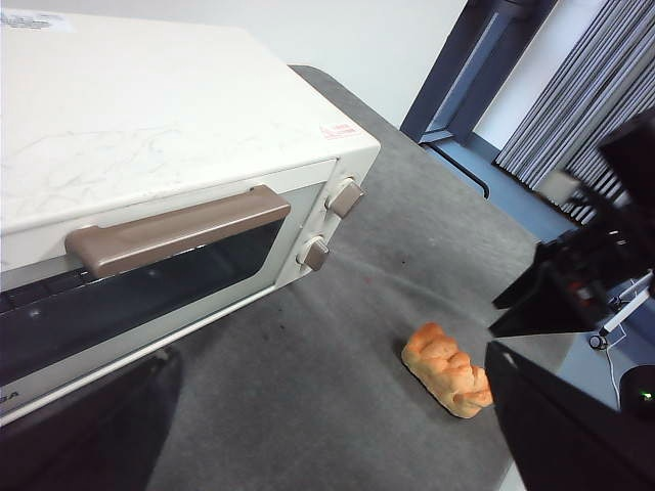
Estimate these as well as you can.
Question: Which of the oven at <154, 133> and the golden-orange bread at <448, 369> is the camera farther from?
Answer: golden-orange bread

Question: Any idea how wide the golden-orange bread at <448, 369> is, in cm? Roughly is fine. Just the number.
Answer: 6

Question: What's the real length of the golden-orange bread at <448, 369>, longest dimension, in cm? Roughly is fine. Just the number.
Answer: 10

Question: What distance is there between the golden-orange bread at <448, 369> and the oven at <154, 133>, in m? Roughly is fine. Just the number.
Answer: 0.35

